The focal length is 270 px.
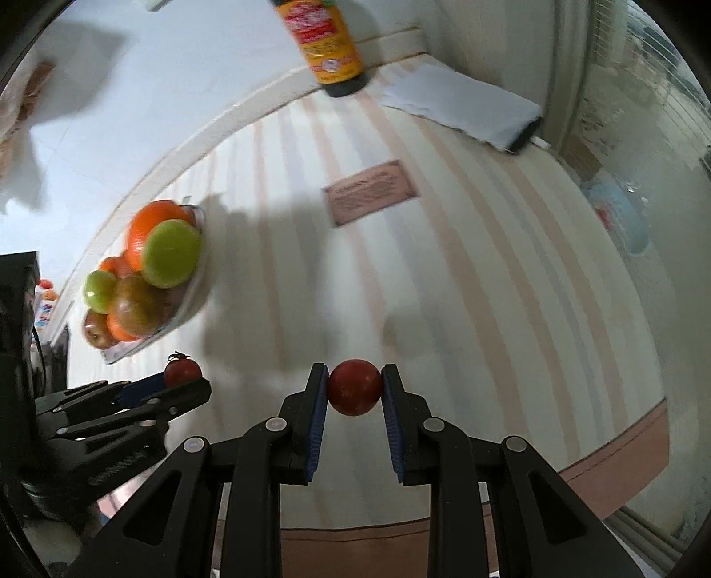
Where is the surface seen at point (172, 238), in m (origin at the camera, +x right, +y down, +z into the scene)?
(-0.142, -0.049, 0.178)

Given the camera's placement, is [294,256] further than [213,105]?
No

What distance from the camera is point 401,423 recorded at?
0.263 ft

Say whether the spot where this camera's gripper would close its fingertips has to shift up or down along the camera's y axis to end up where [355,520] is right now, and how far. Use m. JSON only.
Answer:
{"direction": "down", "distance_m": 0.112}

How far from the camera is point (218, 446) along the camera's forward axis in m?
0.07

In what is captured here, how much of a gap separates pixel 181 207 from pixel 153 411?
21.1 centimetres

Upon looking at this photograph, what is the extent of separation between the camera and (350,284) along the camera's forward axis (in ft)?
0.64

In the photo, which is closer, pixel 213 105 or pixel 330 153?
pixel 330 153

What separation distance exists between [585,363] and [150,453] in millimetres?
250

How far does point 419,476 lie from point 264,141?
0.36m

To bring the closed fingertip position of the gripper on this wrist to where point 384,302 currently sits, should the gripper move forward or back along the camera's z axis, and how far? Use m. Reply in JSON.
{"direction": "forward", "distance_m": 0.053}

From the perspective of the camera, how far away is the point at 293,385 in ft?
0.61

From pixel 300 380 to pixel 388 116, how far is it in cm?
26.0

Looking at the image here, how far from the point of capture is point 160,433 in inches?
4.08

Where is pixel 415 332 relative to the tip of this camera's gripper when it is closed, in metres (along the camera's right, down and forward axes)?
(0.038, -0.017, 0.041)

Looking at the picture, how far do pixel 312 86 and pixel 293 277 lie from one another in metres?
0.29

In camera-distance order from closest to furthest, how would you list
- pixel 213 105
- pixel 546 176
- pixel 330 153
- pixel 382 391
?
pixel 382 391 → pixel 546 176 → pixel 330 153 → pixel 213 105

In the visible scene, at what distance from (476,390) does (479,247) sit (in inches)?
3.67

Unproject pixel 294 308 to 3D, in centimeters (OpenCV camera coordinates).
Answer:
(-4.4, 0.5, 20.3)

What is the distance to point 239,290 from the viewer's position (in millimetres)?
226

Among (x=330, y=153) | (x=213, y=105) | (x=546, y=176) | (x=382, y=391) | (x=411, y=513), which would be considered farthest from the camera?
(x=213, y=105)

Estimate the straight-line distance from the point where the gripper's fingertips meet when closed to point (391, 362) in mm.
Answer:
46

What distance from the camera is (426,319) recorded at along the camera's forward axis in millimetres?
170

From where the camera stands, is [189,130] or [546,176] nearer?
[546,176]

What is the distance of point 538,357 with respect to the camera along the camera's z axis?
14.0cm

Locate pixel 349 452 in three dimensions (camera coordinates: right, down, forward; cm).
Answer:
(-0.3, 9.8, 16.0)

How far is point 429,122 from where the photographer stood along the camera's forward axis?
216 mm
